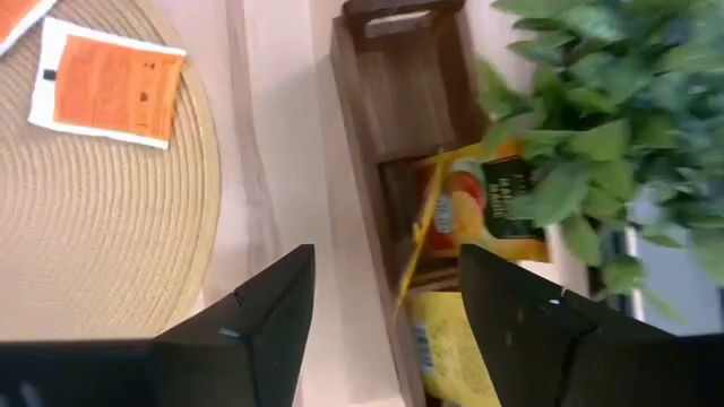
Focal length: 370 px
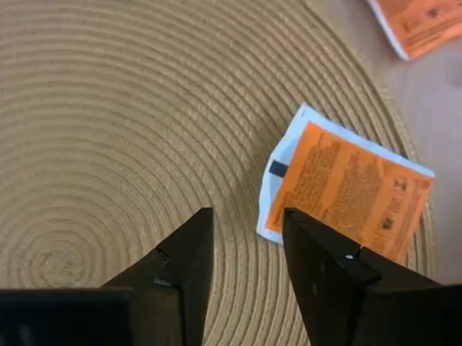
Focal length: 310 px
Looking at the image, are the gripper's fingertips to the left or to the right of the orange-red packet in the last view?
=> Left
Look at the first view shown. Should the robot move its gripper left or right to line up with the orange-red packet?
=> Left
